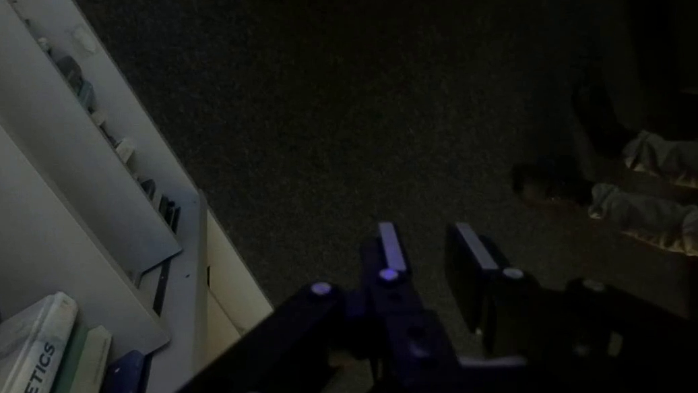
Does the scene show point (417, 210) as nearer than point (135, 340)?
No

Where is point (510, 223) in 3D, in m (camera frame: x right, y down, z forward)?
(0.595, 0.100, 1.718)

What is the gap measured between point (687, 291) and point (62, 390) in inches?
96.00

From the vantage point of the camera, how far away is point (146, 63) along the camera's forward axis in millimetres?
1228

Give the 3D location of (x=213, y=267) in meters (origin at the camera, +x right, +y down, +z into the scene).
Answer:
(-0.398, 0.210, 1.339)

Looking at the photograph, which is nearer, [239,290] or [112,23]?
[112,23]

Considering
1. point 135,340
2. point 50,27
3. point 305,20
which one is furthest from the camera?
point 305,20

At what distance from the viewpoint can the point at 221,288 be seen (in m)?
1.366

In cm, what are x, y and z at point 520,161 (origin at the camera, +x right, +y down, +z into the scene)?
(60.9, -12.4, 165.6)

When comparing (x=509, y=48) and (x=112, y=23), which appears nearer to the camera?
(x=112, y=23)

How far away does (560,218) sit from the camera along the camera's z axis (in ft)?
5.833

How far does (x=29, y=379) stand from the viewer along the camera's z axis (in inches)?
16.61

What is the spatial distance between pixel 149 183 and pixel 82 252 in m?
0.707

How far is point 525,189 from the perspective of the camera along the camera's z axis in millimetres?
1662

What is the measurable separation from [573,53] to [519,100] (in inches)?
9.48

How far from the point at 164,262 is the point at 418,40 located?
0.990 m

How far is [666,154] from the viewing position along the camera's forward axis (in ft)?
4.881

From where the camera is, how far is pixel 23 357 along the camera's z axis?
442 mm

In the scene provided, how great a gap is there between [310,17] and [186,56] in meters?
0.362

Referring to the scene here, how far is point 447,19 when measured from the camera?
1438 mm

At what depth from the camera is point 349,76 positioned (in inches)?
55.04

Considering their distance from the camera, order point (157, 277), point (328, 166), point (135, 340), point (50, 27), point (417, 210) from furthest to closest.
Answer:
1. point (417, 210)
2. point (328, 166)
3. point (50, 27)
4. point (157, 277)
5. point (135, 340)

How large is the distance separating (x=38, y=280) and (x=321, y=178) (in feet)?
3.192
